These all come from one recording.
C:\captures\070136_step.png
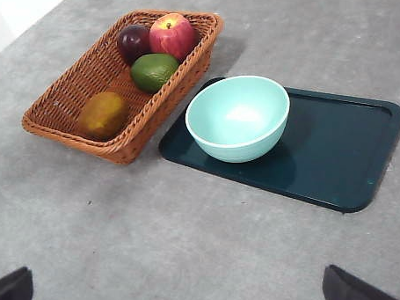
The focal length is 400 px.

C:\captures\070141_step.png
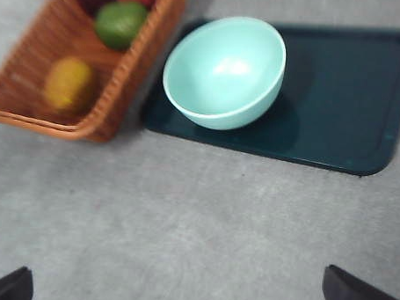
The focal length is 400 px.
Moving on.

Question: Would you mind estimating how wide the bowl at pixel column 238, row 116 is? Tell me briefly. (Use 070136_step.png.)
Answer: Something like 11.6 centimetres.

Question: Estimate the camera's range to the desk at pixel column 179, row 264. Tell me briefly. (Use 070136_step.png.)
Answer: 41.5 centimetres or so.

